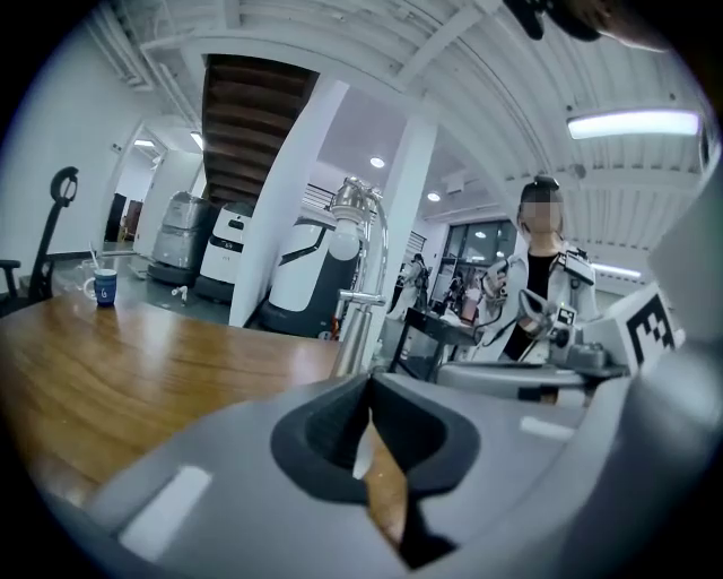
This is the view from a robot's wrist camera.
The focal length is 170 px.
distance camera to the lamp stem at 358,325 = 20 cm
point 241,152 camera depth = 168 cm
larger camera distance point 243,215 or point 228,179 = Point 228,179
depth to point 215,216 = 170 cm
